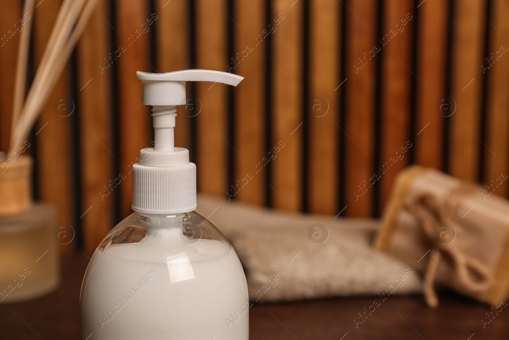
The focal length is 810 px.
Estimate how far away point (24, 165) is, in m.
0.556
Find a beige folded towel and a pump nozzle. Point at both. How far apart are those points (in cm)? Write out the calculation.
Beige folded towel: at (305, 259), depth ≈ 58.9 cm
Pump nozzle: at (165, 158), depth ≈ 37.1 cm
Difference across the image ≈ 10.5 cm
Depth difference = 58.9 − 37.1 = 21.8 cm
Total distance = √(difference across the image² + depth difference²) = √(10.5² + 21.8²) = 24.2 cm
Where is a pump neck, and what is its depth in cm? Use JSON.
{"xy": [164, 127], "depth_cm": 36.8}
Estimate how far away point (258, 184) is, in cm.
76.2
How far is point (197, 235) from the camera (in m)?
0.387
